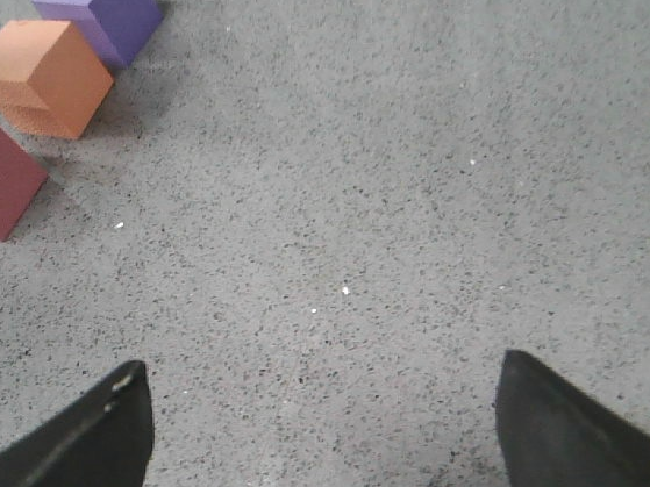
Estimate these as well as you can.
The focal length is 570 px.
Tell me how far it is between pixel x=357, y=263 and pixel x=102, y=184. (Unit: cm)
19.9 centimeters or so.
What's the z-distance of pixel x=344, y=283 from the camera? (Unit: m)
About 0.324 meters.
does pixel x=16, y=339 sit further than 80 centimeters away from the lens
Nope
